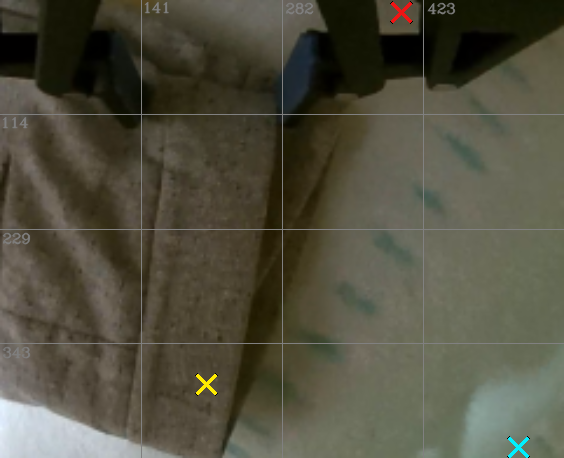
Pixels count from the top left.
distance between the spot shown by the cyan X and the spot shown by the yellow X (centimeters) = 16
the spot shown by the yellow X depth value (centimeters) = 16
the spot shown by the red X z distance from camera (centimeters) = 15
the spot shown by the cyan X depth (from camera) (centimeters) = 19
